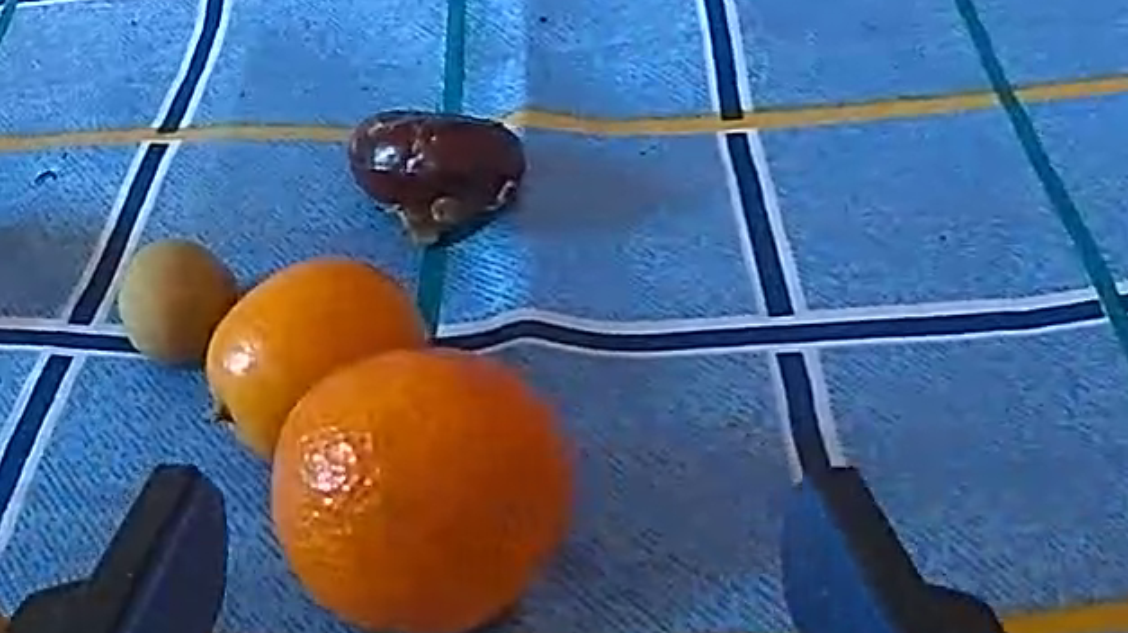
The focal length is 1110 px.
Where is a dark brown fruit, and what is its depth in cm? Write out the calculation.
Location: (441, 175)
Opposite edges: (355, 178), (522, 178)
Size in pixels = 522 - 355 = 167 px
Physical size ≈ 3.8 cm
Distance from the camera = focal length * physical size / size in pixels = 1110 * 3.8 / 167 = 25.3 cm
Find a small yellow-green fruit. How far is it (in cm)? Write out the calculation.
Location: (171, 297)
Opposite edges: (140, 353), (202, 249)
Size in pixels = sqrt((202 - 140)^2 + (353 - 249)^2) = 121 px
Physical size ≈ 2.5 cm
Distance from the camera = focal length * physical size / size in pixels = 1110 * 2.5 / 121 = 22.9 cm
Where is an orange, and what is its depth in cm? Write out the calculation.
Location: (420, 468)
Opposite edges: (272, 492), (571, 492)
Size in pixels = 571 - 272 = 299 px
Physical size ≈ 4.4 cm
Distance from the camera = focal length * physical size / size in pixels = 1110 * 4.4 / 299 = 16.3 cm
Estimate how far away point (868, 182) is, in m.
0.259
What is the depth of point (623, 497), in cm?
19.0
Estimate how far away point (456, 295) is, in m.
0.237
